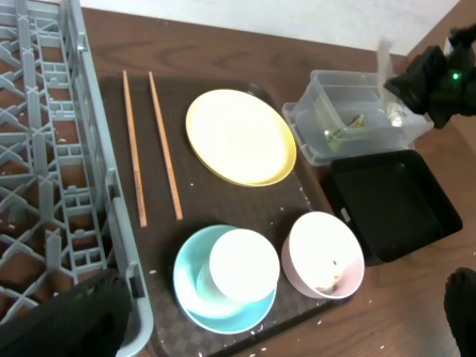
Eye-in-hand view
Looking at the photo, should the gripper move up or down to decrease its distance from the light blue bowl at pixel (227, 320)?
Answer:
down
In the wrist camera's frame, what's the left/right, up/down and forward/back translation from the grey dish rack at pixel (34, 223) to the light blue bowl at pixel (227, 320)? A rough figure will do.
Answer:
right by 192 mm, down by 115 mm and forward by 37 mm
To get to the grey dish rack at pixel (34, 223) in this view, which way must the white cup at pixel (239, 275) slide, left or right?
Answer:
left
